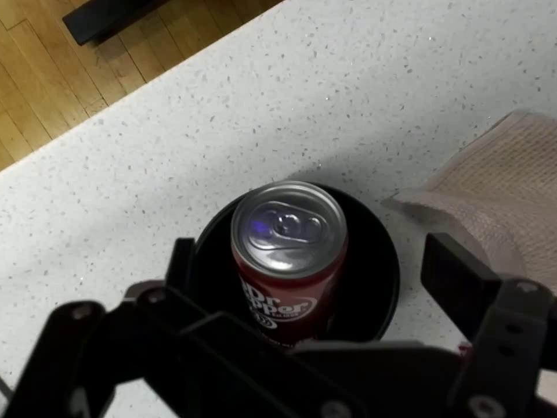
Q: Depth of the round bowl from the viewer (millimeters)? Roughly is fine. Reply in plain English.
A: The distance from the camera to the round bowl comes out to 252 mm.
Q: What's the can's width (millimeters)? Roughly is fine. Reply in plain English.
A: The physical width of the can comes out to 56 mm.
